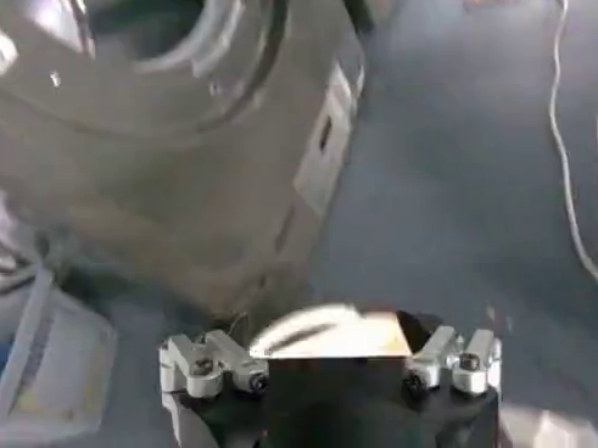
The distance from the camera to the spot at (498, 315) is 45.7 cm.
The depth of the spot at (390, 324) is 34.1 cm.
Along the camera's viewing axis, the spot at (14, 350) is 56.6 cm out.
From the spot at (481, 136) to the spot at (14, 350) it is 73.3 cm.
